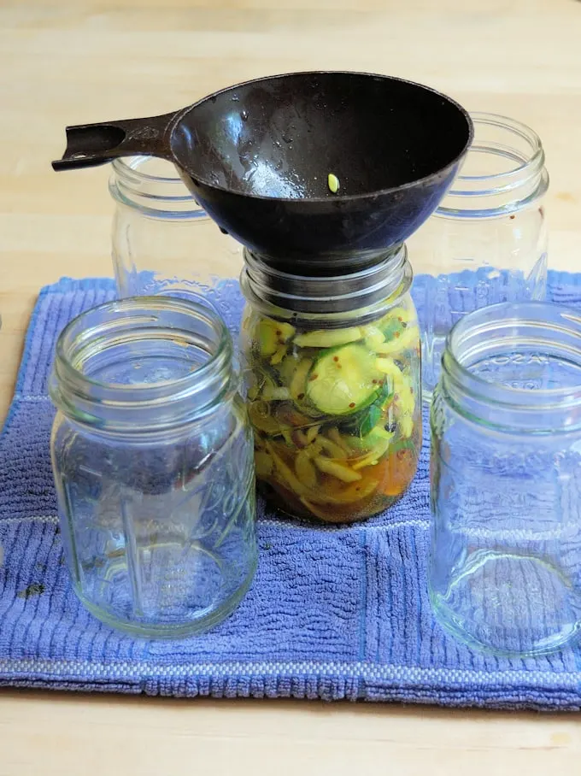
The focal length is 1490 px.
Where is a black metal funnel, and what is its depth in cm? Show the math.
Position in the image: (299, 157)
Edges: (53, 164), (456, 167)
Size in the image = √((456 − 53)² + (167 − 164)²) = 403 px
True size ≈ 17.1 cm
Distance from the camera = focal length × true size ÷ size in the image = 1490 × 17.1 ÷ 403 = 63.2 cm
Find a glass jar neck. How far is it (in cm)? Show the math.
Position in the image: (143, 365)
Edges: (50, 377), (231, 355)
Size in the image = √((231 − 50)² + (377 − 355)²) = 182 px
True size ≈ 7.5 cm
Distance from the camera = focal length × true size ÷ size in the image = 1490 × 7.5 ÷ 182 = 61.4 cm
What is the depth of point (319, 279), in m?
0.611
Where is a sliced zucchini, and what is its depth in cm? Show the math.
Position in the image: (344, 380)
Edges: (312, 402), (377, 358)
Size in the image = √((377 − 312)² + (402 − 358)²) = 78 px
True size ≈ 3.3 cm
Distance from the camera = focal length × true size ÷ size in the image = 1490 × 3.3 ÷ 78 = 63.0 cm
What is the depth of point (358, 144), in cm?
65.9
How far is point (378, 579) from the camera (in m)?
0.645
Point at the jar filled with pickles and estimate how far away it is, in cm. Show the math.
Position in the image: (333, 387)
Edges: (328, 277), (338, 520)
Size in the image = √((338 − 328)² + (520 − 277)²) = 243 px
True size ≈ 10.5 cm
Distance from the camera = focal length × true size ÷ size in the image = 1490 × 10.5 ÷ 243 = 64.4 cm
